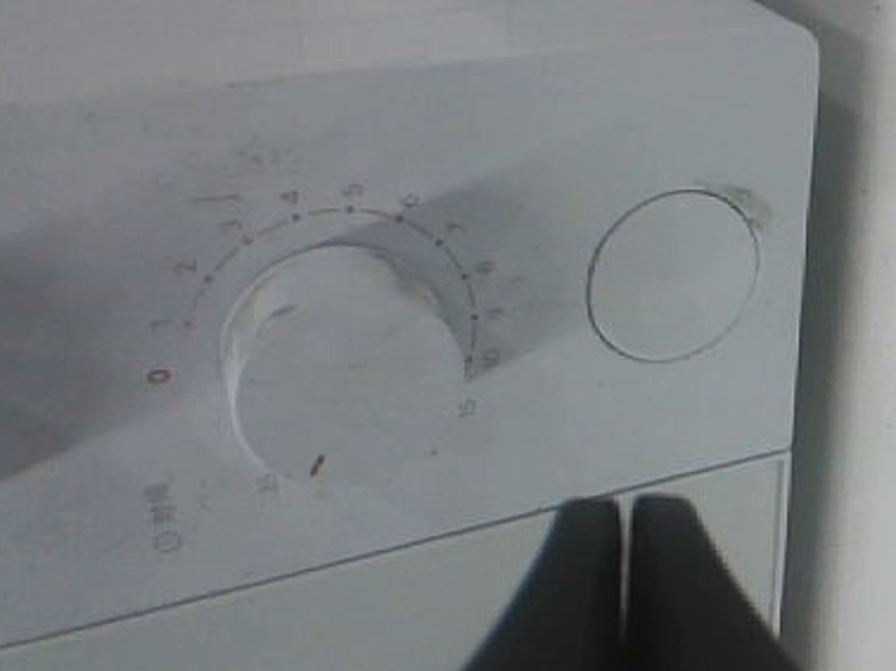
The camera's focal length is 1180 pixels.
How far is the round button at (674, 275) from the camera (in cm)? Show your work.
True size ≈ 3.5 cm
Opposite edges: (617, 349), (729, 205)
Size in the image = sqrt((729 - 617)^2 + (349 - 205)^2) = 182 px
Depth = focal length * true size / size in the image = 1180 * 3.5 / 182 = 22.7 cm
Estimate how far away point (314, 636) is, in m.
0.228
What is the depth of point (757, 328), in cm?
23.7
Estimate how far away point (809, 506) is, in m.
0.286
